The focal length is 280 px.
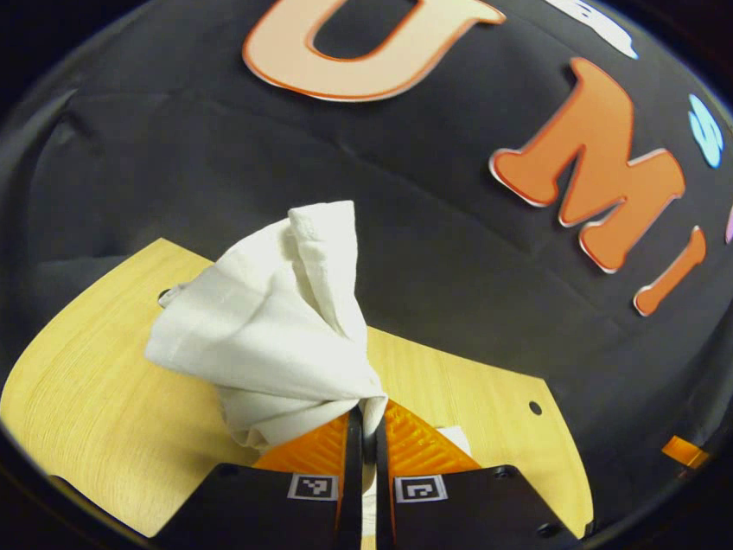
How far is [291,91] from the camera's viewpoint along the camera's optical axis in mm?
281

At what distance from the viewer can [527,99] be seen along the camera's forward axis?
247 millimetres

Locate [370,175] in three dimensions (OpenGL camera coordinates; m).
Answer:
(0.005, 0.157, -0.361)

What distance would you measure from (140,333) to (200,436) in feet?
0.647

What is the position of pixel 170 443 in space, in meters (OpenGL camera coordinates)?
(-0.225, -0.215, -0.197)

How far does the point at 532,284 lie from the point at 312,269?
1.471 feet

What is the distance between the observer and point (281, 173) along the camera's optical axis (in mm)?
371

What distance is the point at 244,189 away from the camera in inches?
15.41

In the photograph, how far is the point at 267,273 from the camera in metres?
0.157

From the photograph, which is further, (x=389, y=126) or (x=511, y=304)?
(x=511, y=304)

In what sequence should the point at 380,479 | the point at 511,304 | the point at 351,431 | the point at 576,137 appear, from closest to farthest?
the point at 380,479 < the point at 351,431 < the point at 576,137 < the point at 511,304

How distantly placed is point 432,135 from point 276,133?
0.701ft

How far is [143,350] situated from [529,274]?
0.638 meters

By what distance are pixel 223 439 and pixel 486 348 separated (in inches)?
22.81

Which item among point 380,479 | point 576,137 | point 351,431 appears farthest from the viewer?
point 576,137

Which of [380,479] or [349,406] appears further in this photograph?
[349,406]

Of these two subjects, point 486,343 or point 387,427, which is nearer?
point 387,427

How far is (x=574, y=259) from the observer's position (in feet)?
1.295

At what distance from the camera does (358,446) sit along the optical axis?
0.087m

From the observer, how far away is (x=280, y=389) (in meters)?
0.122

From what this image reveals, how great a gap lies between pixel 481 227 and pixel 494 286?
0.144 m

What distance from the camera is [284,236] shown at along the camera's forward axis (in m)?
0.165

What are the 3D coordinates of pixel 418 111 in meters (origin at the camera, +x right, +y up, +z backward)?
(0.066, 0.235, -0.290)
